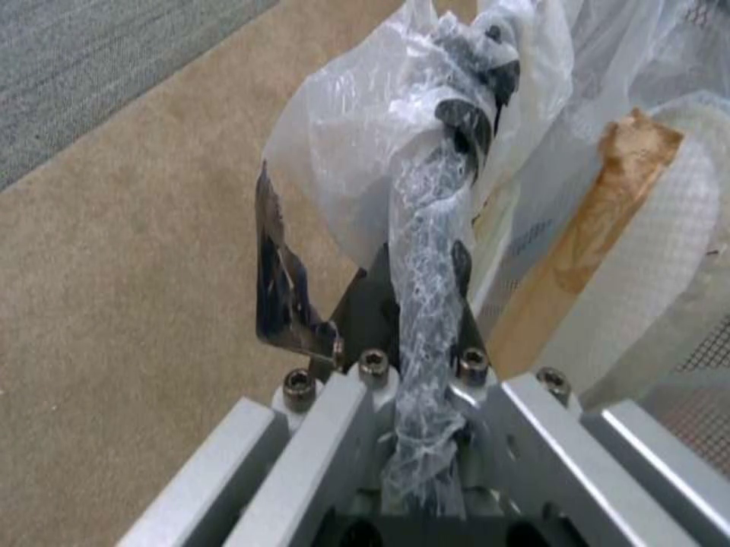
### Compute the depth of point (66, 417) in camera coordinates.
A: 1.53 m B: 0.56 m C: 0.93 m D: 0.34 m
D

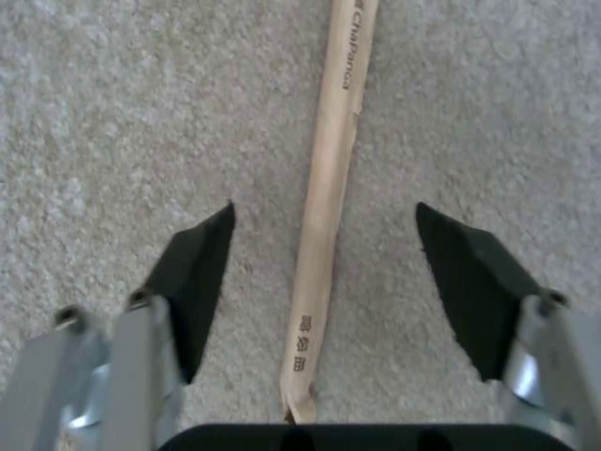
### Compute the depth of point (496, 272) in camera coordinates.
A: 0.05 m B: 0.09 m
B

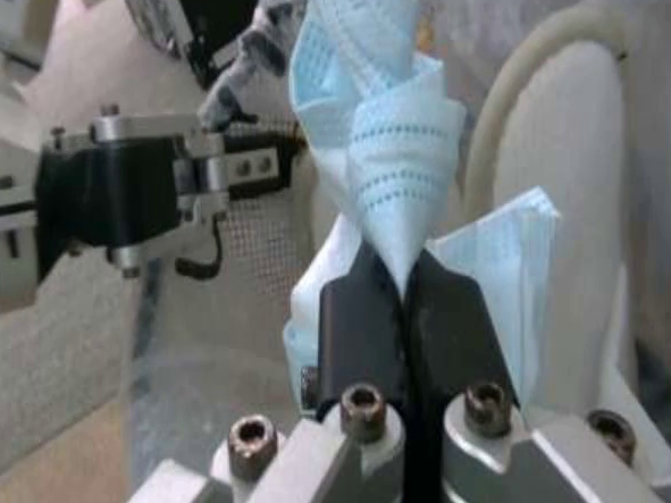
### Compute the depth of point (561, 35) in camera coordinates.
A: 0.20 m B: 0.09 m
A

